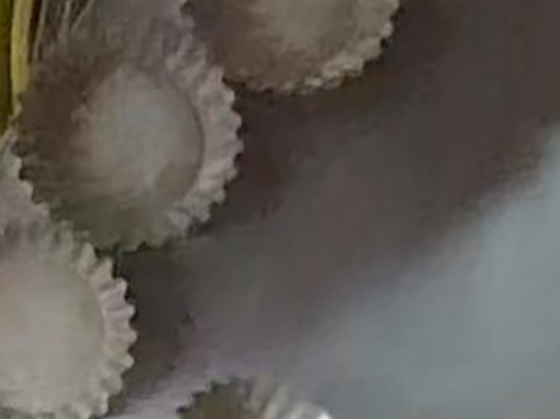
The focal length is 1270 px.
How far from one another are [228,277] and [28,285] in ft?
0.308

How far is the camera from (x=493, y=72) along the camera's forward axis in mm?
615

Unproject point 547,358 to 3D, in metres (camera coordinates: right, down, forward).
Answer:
(0.129, 0.072, 0.613)

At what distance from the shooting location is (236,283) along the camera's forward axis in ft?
1.974

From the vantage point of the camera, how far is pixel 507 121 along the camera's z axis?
2.024 feet

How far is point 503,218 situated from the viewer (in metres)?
0.619

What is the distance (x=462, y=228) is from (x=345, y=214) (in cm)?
5.7

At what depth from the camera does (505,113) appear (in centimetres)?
61.7

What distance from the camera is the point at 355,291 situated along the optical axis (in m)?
0.613

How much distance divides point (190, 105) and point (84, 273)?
9.2cm

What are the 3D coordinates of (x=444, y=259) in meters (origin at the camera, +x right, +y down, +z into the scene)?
(0.080, 0.025, 0.618)

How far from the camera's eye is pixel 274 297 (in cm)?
60.6

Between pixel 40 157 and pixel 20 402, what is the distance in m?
0.114

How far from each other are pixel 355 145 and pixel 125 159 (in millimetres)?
110

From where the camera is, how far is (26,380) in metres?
0.583

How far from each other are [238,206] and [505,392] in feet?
0.517

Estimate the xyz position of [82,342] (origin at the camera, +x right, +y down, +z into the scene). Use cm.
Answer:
(-9.2, 6.2, 58.4)

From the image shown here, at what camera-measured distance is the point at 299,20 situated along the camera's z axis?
595 millimetres
